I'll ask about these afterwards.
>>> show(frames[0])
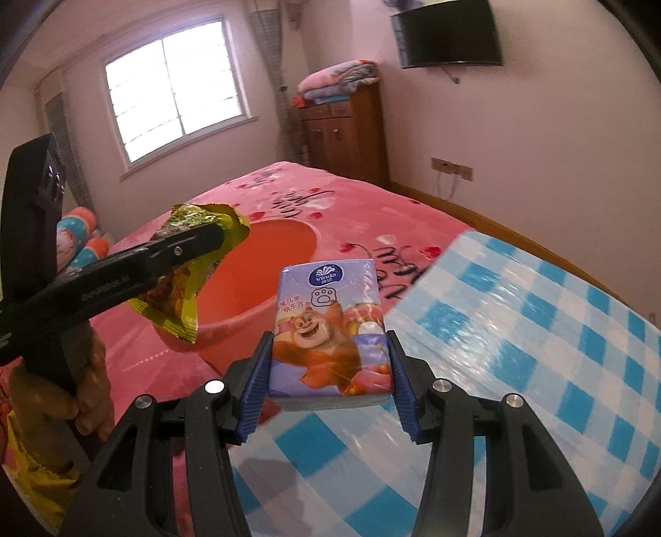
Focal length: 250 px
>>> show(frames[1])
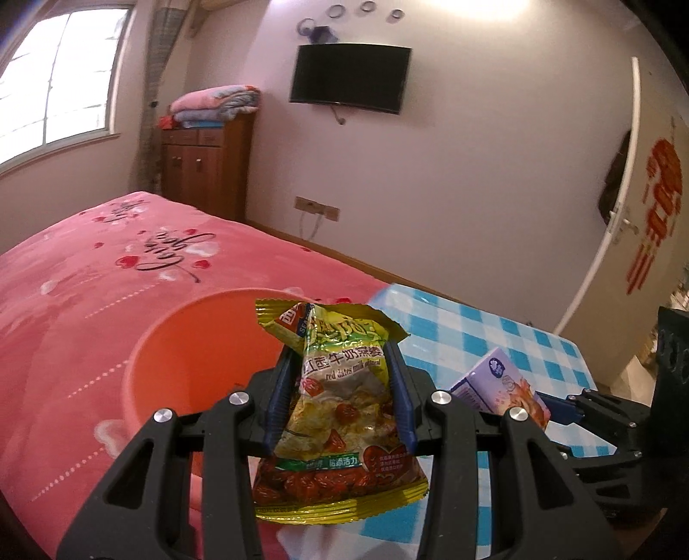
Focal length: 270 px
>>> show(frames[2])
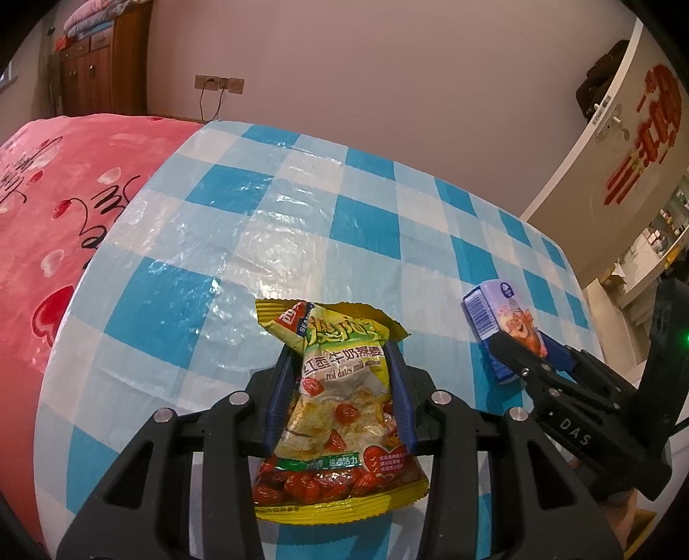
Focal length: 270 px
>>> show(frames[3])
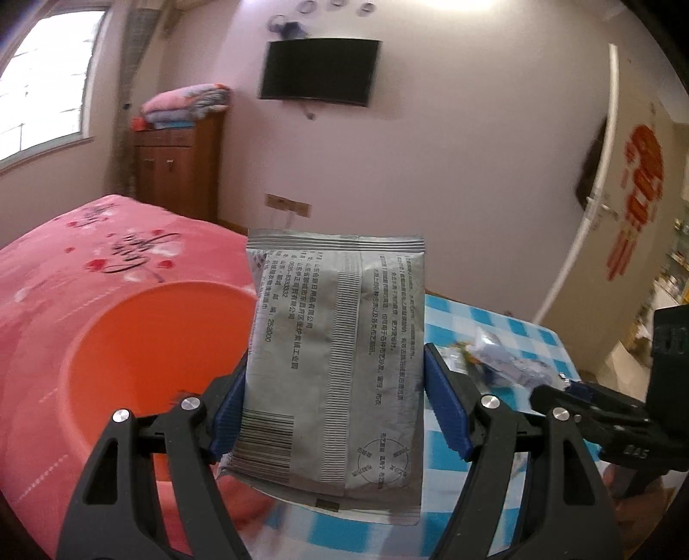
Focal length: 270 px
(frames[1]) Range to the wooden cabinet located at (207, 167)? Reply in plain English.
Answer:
It's roughly 162.2 cm from the lens.
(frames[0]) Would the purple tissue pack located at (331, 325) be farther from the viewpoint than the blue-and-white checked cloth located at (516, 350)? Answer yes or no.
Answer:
No.
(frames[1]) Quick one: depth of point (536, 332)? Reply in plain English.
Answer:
Approximately 52.5 cm.
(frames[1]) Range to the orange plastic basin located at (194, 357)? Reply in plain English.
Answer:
I'd say 25.0 cm.
